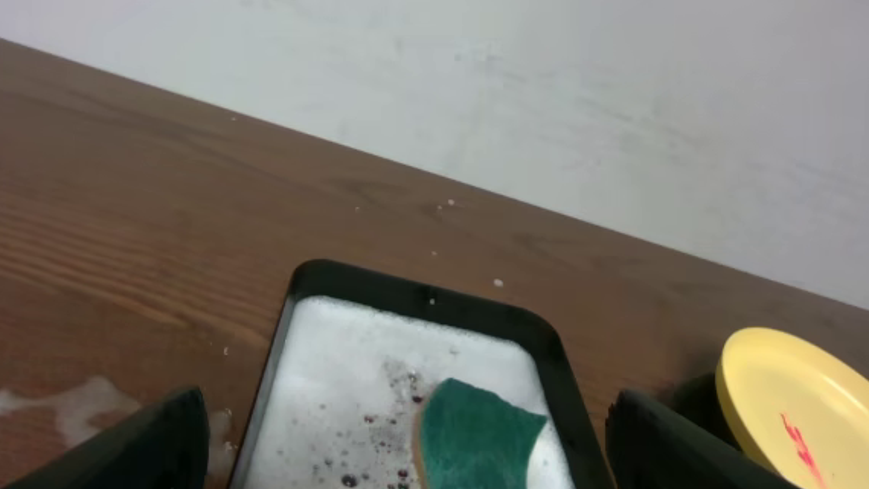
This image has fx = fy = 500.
How far is the yellow plate at 807,412 from the end effector fingertips? Use a full sentence.

Right now, the yellow plate at 807,412 is 17.3 in from the gripper tips.

